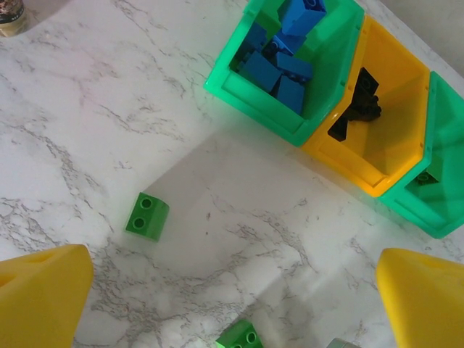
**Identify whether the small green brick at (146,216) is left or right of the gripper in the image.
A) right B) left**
B

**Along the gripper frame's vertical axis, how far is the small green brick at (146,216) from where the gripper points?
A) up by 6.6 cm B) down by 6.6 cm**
B

